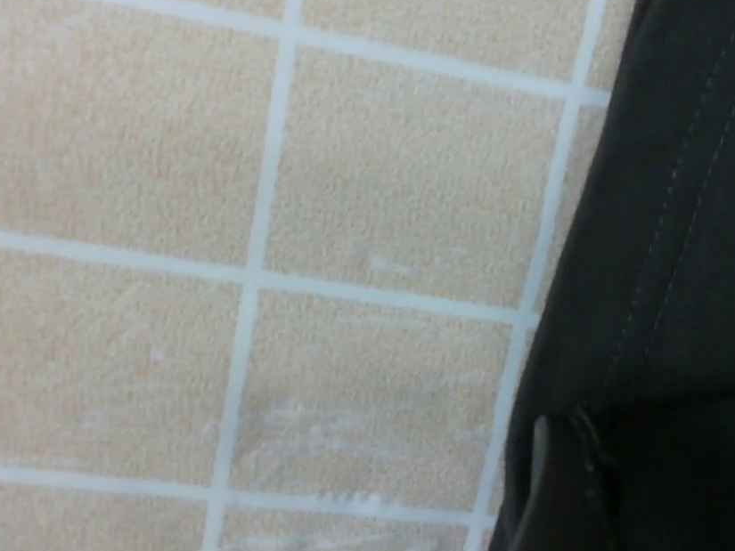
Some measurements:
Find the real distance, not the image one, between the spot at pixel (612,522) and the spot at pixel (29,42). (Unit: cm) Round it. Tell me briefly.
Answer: Around 11 cm.
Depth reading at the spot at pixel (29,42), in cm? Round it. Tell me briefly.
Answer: I'd estimate 13 cm.
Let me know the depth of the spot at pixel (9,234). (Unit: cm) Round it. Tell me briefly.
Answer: It's about 14 cm away.
